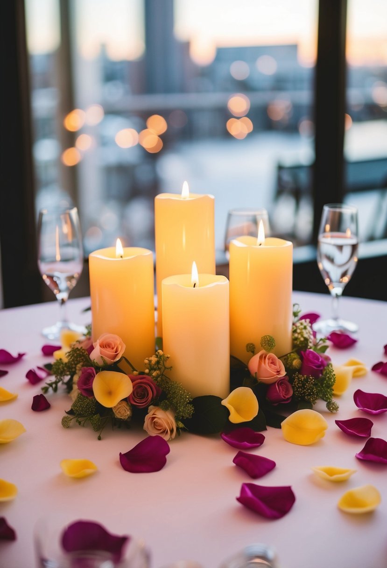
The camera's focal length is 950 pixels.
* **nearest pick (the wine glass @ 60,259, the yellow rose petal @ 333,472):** the yellow rose petal
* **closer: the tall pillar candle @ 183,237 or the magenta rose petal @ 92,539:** the magenta rose petal
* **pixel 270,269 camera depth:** 44.9 in
